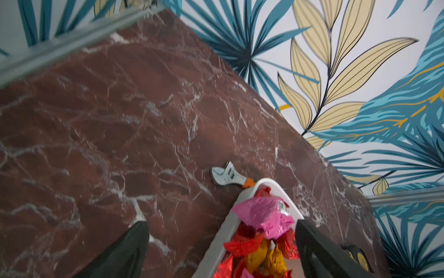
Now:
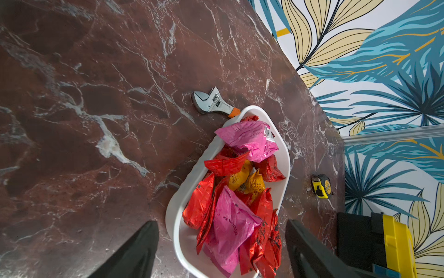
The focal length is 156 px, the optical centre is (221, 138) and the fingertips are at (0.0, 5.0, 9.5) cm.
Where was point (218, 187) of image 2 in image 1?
[237, 269]
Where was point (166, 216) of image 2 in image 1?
out of view
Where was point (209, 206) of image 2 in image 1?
out of view
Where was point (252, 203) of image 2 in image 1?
out of view
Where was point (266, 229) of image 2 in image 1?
out of view
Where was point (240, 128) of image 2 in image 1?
[254, 205]
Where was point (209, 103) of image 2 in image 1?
[224, 177]
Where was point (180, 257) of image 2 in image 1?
out of view
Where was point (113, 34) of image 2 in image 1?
[153, 131]
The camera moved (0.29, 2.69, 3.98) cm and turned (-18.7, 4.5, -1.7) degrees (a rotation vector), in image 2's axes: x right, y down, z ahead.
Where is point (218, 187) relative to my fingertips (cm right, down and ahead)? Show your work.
Same point in image 1: (237, 269)
Lens distortion: small, but non-square pixels can throw off triangulation
Estimated depth: about 19.1 cm
Right of the camera: about -0.3 cm
Down from the camera: about 5.6 cm
Offset = (right, down, depth) - fingertips = (-0.3, 5.6, 19.1) - (0.0, 5.0, 9.5) = (-0.3, 0.6, 9.6) cm
Between the fingers? no
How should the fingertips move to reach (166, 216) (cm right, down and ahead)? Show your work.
Same point in image 1: out of view, so can't triangulate
Estimated depth: about 20.6 cm
Right of the camera: about -7.3 cm
Down from the camera: about 9.7 cm
Offset = (right, down, depth) - fingertips = (-7.3, 9.7, 20.6) - (0.0, 5.0, 9.5) = (-7.3, 4.7, 11.1) cm
Between the fingers? no
